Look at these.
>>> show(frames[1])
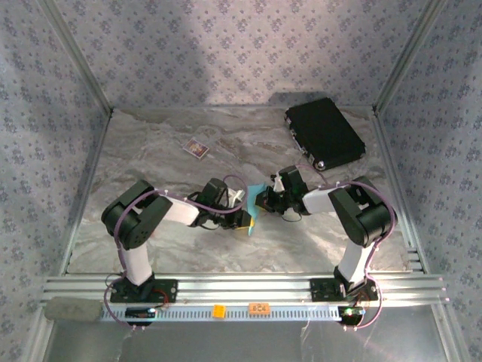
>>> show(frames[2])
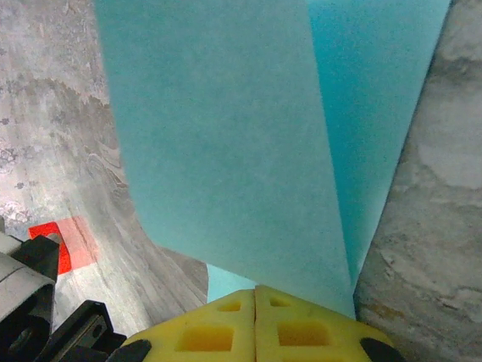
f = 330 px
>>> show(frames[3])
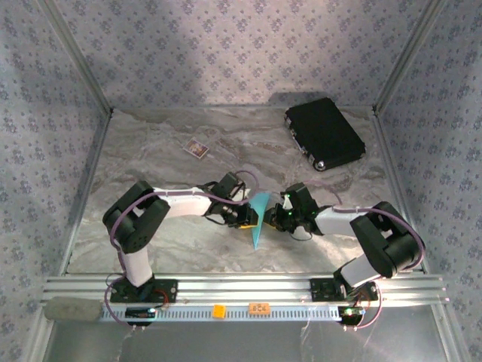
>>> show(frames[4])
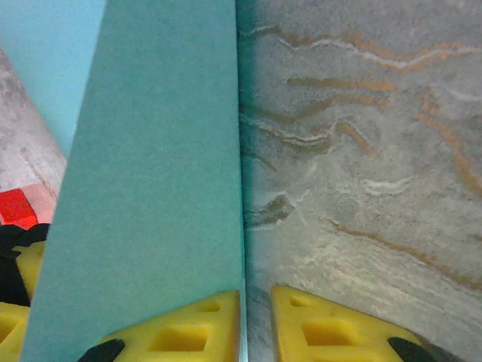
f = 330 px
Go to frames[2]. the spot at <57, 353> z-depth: 14.9 cm
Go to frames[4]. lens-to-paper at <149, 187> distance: 7.1 cm
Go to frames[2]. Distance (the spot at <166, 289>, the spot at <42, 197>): 39.1 cm
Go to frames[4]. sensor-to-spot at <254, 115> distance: 8.0 cm
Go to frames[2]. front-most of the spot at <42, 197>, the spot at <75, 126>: the spot at <75, 126>
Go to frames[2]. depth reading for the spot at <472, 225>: 5.0 cm
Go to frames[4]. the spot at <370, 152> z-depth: 6.1 cm
